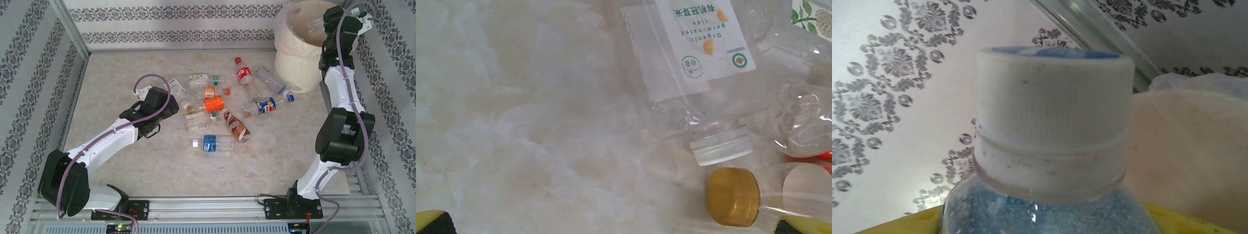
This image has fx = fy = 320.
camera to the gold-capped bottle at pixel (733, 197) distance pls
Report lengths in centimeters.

20.8

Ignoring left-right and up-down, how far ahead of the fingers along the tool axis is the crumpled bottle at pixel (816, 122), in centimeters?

13.8

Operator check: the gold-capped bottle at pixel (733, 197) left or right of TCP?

right

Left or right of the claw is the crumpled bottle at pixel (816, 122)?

right

